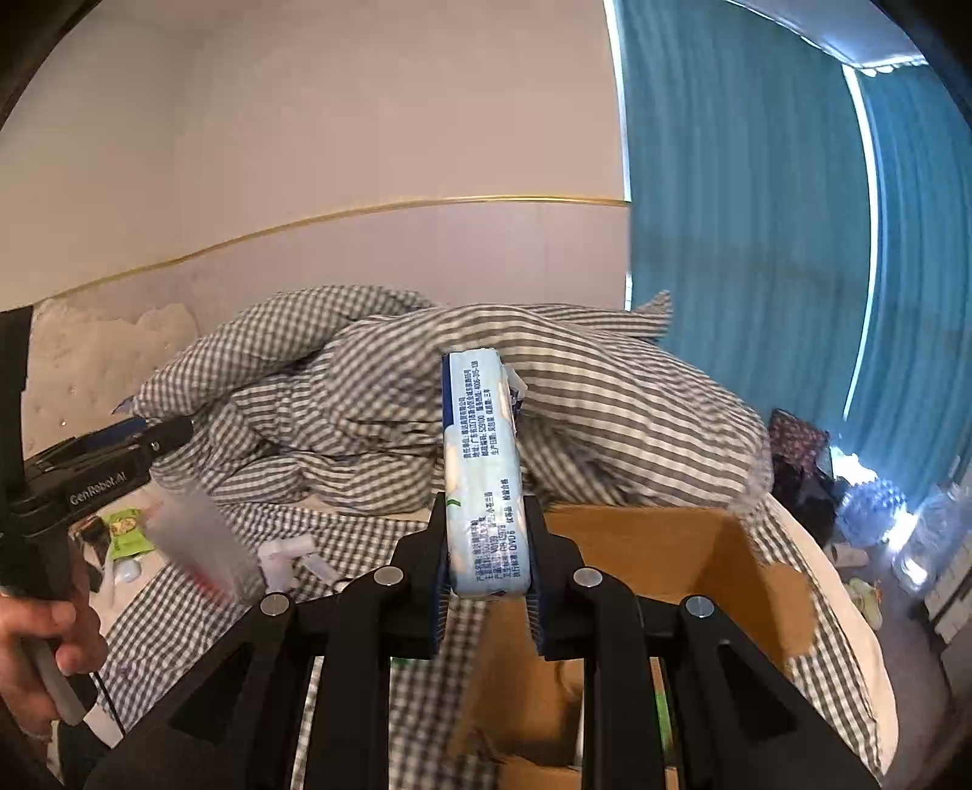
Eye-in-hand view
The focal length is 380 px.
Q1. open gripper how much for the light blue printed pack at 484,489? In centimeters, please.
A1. 2.0cm.

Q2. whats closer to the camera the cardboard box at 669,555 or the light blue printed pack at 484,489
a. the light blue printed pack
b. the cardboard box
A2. a

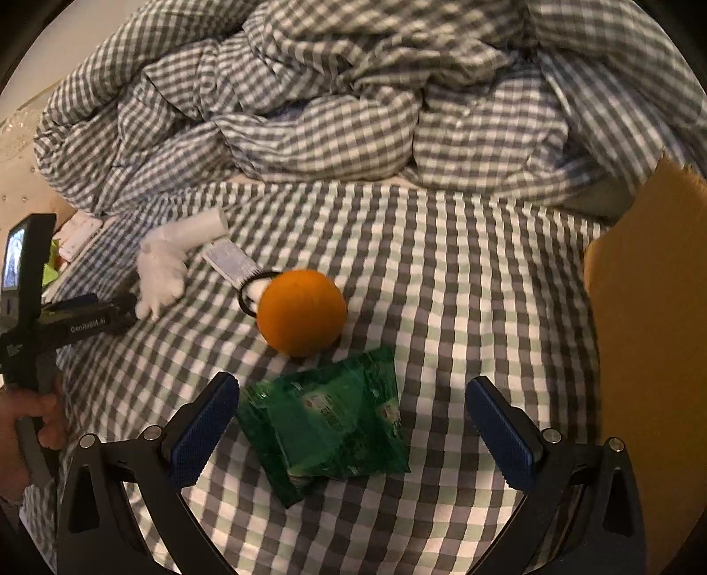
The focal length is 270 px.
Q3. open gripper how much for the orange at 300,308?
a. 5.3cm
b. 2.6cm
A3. a

